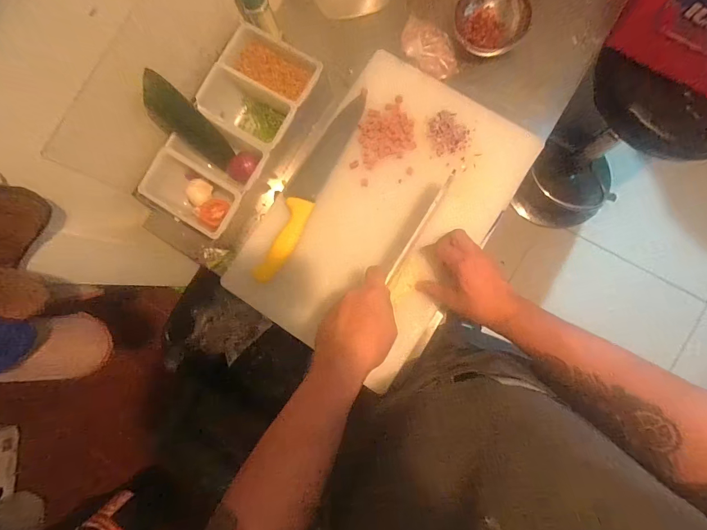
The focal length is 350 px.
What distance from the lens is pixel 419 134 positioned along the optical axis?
1.721ft

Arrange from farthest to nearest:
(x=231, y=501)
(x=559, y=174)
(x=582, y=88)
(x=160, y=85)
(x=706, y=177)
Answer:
(x=706, y=177) → (x=559, y=174) → (x=582, y=88) → (x=160, y=85) → (x=231, y=501)

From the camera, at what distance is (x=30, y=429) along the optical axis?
1058 millimetres

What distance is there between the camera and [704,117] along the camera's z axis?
64.4cm

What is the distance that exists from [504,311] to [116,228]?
2.079 feet

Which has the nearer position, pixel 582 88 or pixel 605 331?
pixel 582 88

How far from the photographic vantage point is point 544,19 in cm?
54.6

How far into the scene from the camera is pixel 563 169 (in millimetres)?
1118

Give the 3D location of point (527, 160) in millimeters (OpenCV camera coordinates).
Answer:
(258, -155, 517)

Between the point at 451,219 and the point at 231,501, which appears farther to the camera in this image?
the point at 451,219

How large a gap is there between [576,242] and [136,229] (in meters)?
1.30

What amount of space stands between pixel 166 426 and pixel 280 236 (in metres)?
0.99

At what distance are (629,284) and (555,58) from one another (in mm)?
951

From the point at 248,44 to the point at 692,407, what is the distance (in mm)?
627

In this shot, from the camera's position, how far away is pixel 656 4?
567 mm

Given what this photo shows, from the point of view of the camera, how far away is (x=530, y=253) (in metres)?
1.23

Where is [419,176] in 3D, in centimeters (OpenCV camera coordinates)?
(10.0, -13.3, 52.8)

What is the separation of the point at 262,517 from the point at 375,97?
531mm

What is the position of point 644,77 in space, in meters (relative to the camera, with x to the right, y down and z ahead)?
(0.543, -0.350, 0.650)

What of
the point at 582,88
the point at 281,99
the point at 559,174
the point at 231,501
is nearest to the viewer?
the point at 231,501

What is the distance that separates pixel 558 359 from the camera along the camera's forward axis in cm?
35.3

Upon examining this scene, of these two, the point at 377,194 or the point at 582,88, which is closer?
the point at 377,194

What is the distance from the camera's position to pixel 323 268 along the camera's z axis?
0.52 meters
